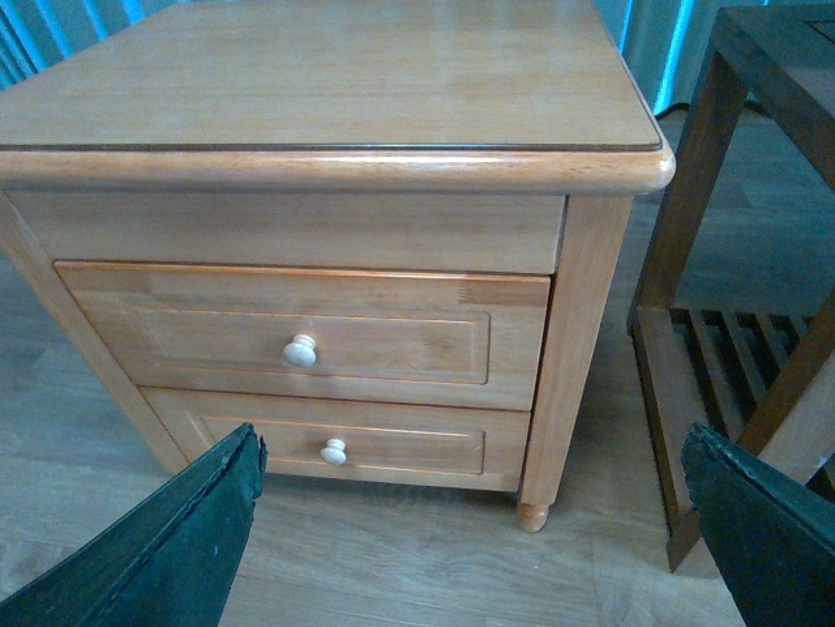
The side of the gripper that the drawer seen at [315, 333] is on is the left.
Projected onto the approach axis, the distance from the fingertips to the drawer seen at [315, 333] comes to two hundred seventy-two millimetres.
